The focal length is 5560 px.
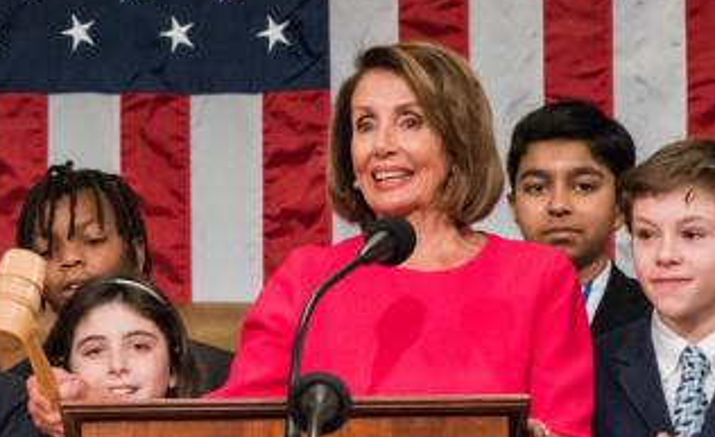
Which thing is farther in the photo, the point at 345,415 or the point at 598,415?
the point at 598,415

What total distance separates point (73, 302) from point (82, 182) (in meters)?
2.41

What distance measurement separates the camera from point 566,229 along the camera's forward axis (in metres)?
13.9

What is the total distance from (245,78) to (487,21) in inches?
32.4

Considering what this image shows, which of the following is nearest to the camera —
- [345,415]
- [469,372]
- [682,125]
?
[345,415]

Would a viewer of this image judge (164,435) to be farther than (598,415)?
No

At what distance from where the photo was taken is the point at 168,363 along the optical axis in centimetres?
1229

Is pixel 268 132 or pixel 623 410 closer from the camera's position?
pixel 623 410

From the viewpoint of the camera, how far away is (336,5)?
18.5 m

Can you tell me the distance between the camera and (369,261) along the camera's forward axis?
31.0 feet

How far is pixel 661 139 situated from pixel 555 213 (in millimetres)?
4149

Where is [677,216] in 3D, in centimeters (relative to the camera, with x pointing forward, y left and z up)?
(1167, -67, 0)

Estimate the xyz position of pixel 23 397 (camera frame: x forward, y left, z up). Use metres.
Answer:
(12.08, 0.72, -0.39)

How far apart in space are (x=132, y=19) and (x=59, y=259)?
4.14 m

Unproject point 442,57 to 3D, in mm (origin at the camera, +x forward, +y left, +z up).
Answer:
(11278, -172, 325)

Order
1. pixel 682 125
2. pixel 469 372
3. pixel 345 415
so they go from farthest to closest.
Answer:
pixel 682 125
pixel 469 372
pixel 345 415

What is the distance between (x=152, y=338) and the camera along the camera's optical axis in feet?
40.0

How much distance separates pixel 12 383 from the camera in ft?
39.9

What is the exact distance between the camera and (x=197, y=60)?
18490 millimetres

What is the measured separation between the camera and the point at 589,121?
14.2 meters

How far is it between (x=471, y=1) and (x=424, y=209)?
23.7 ft

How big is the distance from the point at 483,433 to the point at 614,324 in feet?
13.6

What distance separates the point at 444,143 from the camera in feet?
36.8
